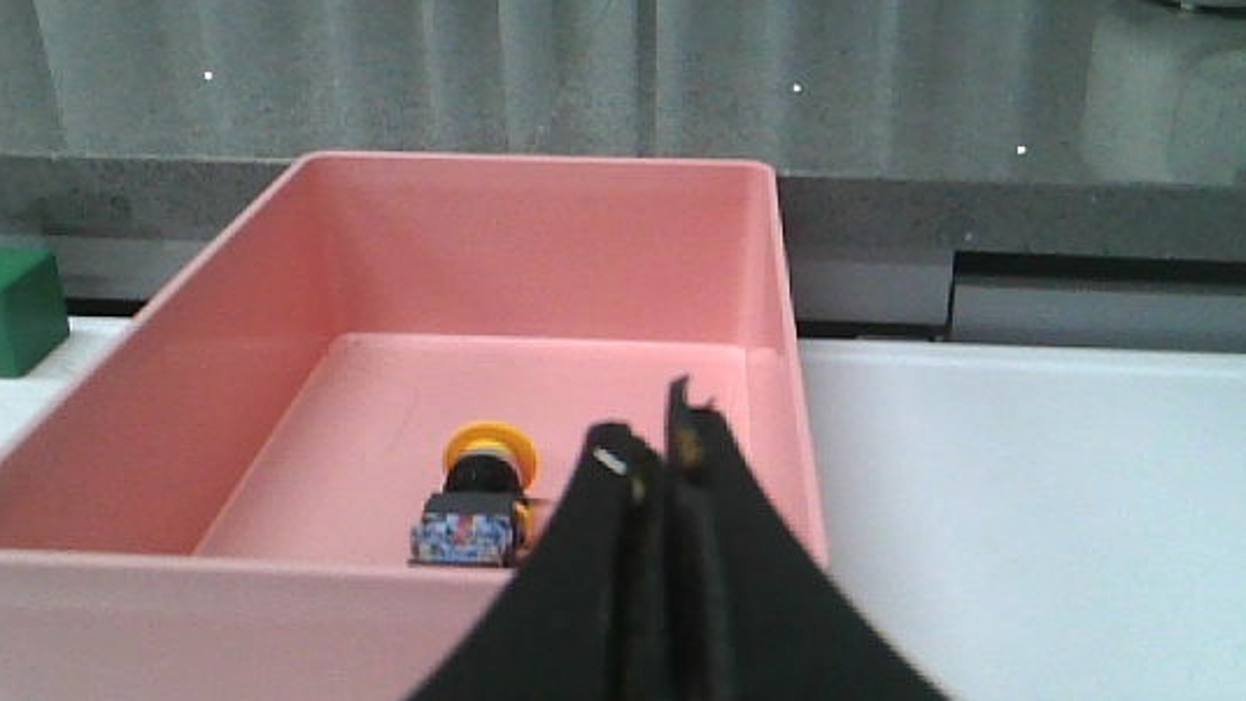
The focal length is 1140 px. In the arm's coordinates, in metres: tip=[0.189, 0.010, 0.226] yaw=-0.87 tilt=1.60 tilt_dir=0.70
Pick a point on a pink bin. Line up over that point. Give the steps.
Pink bin: at (182, 585)
Where the gripper would land: below the image
Gap right in the image ≈ -0.123 m
Gap up in the image ≈ 0.144 m
Image right, in the arm's axes = (cos(yaw), sin(yaw)) = (cos(-0.87), sin(-0.87)) = (0.645, -0.764)
Image up, in the arm's axes = (-sin(yaw), cos(yaw)) = (0.764, 0.645)
Move = gap right × image right + gap up × image up = -0.123 × (0.645, -0.764) + 0.144 × (0.764, 0.645) = (0.031, 0.187) m
Target = tip + move = (0.189, 0.010) + (0.031, 0.187) = (0.220, 0.197) m
Length of the move = √(0.031² + 0.187²) = 0.190 m
Lined up before the move (within 0.02 m)? 0.190 ≥ 0.02, so no
